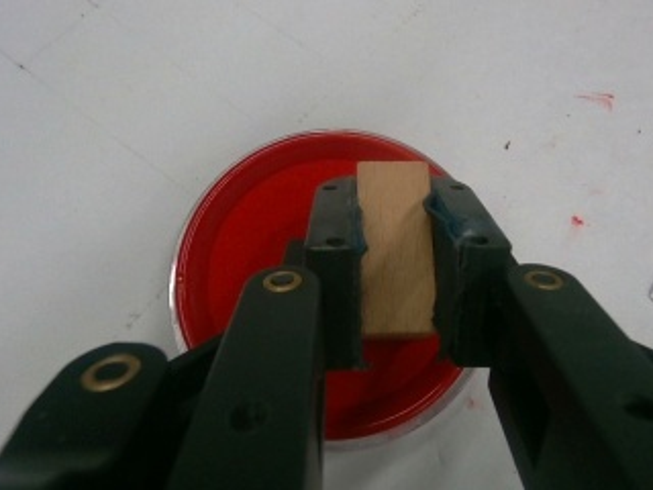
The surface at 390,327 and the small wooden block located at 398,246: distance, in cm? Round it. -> about 2 centimeters
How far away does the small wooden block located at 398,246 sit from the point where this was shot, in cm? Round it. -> about 10 centimeters
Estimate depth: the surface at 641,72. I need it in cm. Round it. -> about 13 centimeters
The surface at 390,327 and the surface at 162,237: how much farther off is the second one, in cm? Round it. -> about 3 centimeters
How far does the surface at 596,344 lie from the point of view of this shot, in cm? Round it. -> about 6 centimeters
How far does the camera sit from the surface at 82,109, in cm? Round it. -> about 14 centimeters
